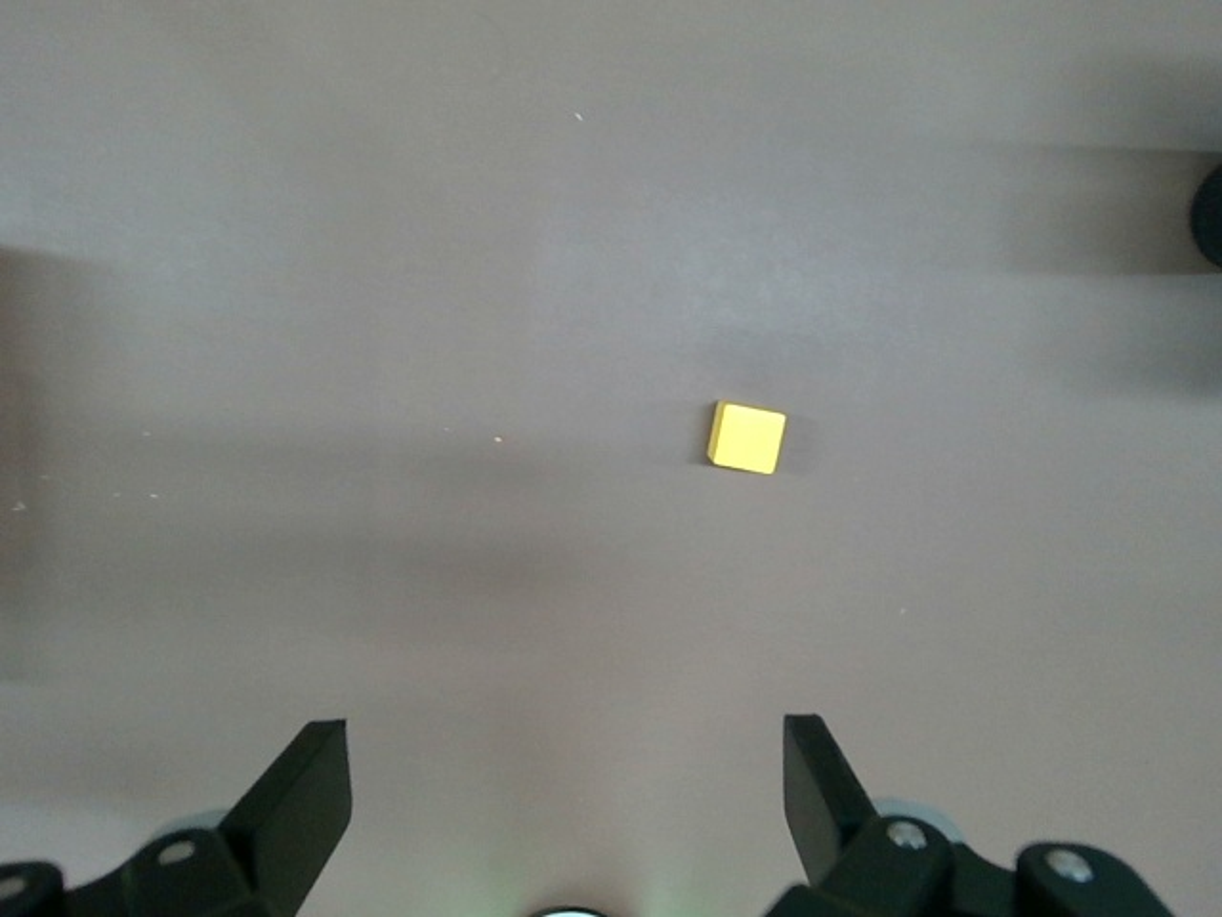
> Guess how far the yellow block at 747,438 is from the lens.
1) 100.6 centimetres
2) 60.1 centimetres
2
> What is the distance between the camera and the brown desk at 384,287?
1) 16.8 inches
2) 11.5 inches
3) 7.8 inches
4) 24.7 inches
4
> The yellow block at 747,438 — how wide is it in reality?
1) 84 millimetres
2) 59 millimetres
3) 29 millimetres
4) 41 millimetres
2
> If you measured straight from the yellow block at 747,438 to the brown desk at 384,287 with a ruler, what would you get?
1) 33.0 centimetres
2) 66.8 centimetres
1
